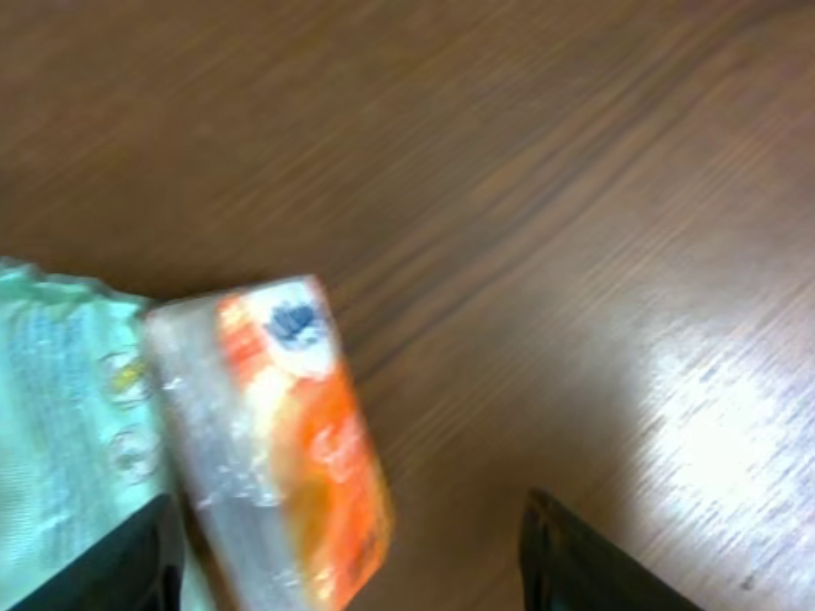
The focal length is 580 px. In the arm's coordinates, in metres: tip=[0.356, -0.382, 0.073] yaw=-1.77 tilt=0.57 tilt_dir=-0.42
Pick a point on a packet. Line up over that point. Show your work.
Packet: pixel (284, 482)
Going straight down, the gripper lands at: (330, 487)
Error right in the image ≈ -0.011 m
Error up in the image ≈ 0.002 m
Image right, in the arm's axes = (cos(yaw), sin(yaw)) = (cos(-1.77), sin(-1.77)) = (-0.198, -0.980)
Image up, in the arm's axes = (-sin(yaw), cos(yaw)) = (0.980, -0.198)
Move = error right * image right + error up * image up = -0.011 * (-0.198, -0.980) + 0.002 * (0.980, -0.198) = (0.004, 0.010) m
New position = tip + move = (0.356, -0.382) + (0.004, 0.010) = (0.360, -0.372) m
Length of the move = sqrt(0.004^2 + 0.010^2) = 0.011 m
Lined up to begin with (within 0.02 m)? 0.011 < 0.02, so yes
